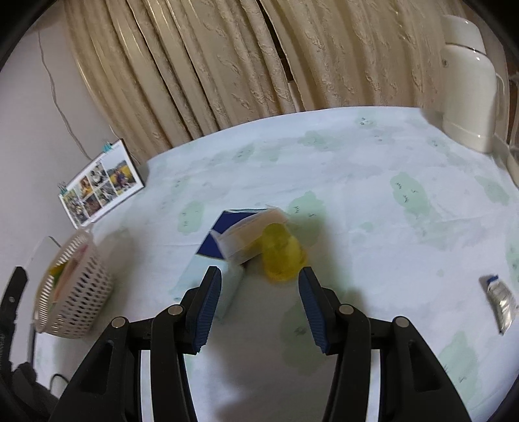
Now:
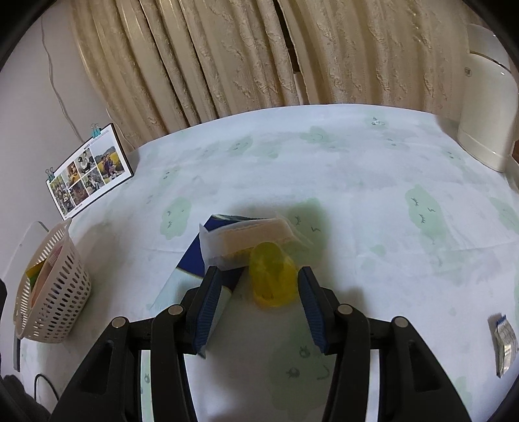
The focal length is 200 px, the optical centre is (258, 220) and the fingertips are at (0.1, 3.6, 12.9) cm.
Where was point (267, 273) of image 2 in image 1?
[275, 250]
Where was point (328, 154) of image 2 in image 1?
[322, 153]
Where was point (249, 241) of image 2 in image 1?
[256, 232]
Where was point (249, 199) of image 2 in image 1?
[255, 196]
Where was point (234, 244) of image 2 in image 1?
[244, 236]
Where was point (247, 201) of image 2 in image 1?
[253, 198]
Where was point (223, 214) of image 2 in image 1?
[233, 209]
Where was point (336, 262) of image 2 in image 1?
[331, 238]
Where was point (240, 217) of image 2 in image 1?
[248, 210]
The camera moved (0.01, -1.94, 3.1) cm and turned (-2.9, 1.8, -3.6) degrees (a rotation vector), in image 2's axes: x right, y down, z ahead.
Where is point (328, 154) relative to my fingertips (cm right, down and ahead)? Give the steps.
In image 1: (322, 153)
Lens distortion: small
Corrected for the turn = (322, 153) rotated by (2.9, -1.8, 3.6) degrees = (321, 146)
Parallax in y = 146 - 154 = -8 px, too small to triangulate
Depth by eye ~ 23.6 cm
Right of the camera ~ 9.0 cm
Down from the camera ~ -8.6 cm
From the fingertips = (right, down, depth) - fingertips = (9.0, -8.6, 23.6) - (0.1, 3.6, 12.9) = (8.9, -12.2, 10.7) cm
Between the fingers? no
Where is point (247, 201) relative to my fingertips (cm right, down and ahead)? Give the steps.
In image 1: (253, 198)
Lens distortion: small
Corrected for the turn = (253, 198) rotated by (2.9, -1.8, 3.6) degrees = (248, 187)
Parallax in y = 187 - 201 = -14 px
Pixels from centre = 187 - 220 = -33 px
Depth = (focal length * move down - pixels from centre * move ahead) / parallax = (200 * (-1.94) - (-33) * 3.1) / (-14) = (-388 - (-102.3)) / (-14) = -285.7 / (-14) = 20.4 cm
Right of the camera = (x - centre x) * depth / focal length = (247 - 258) * 20.4 / 200 = -1.1 cm
Down from the camera = (y - centre y) * depth / focal length = (201 - 220) * 20.4 / 200 = -1.9 cm
From the fingertips = (right, down, depth) - fingertips = (-1.1, -1.9, 20.4) - (0.1, 3.6, 12.9) = (-1.2, -5.5, 7.5) cm
Between the fingers? no
